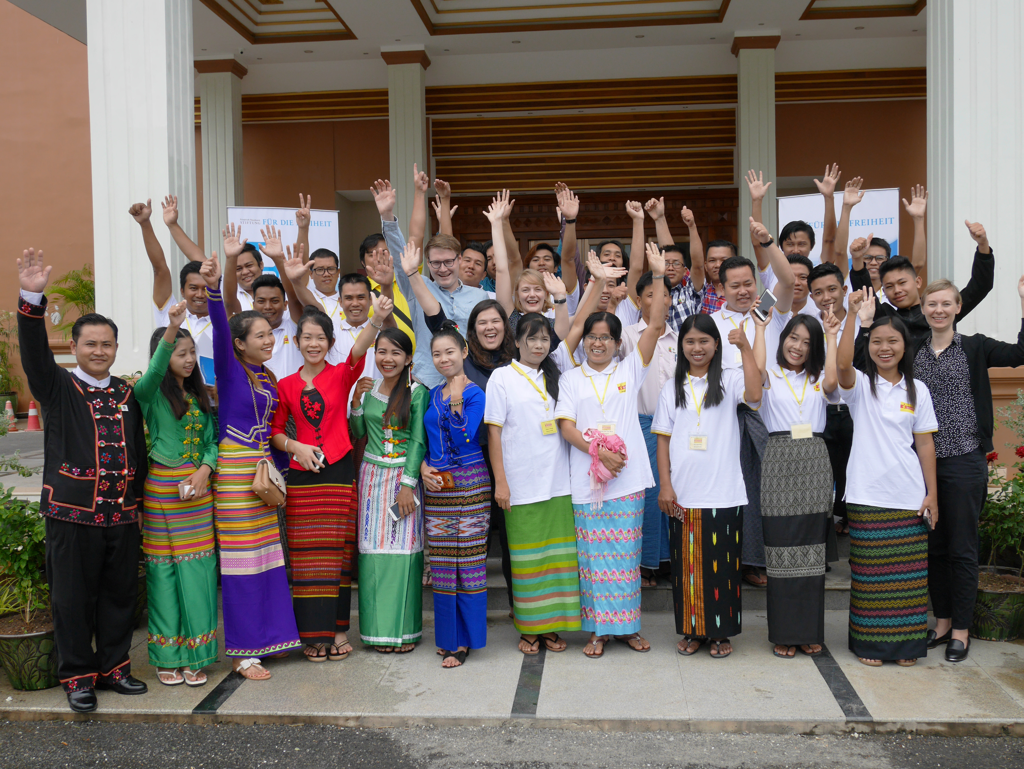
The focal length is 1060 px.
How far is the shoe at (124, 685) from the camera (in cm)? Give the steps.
Opposite edges: (95, 684), (146, 684)
Real span parallel to the image plane ≈ 21.9 cm
Span in the image = 146 - 95 = 51 px
Depth = focal length * real span / span in the image = 1060 * 21.9 / 51 = 455.2 cm
